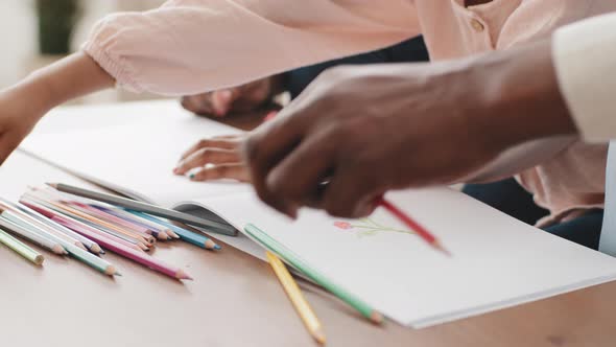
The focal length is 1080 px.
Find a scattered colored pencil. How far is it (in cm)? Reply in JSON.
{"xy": [145, 208], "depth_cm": 99.2}
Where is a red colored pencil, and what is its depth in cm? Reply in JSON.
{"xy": [395, 211], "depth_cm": 67.9}
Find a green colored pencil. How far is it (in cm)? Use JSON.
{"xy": [312, 273], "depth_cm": 86.4}
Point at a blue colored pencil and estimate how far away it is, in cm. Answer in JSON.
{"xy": [182, 232], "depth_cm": 95.6}
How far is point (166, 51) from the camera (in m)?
1.11
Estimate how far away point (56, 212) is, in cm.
97.9
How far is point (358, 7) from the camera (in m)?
1.22
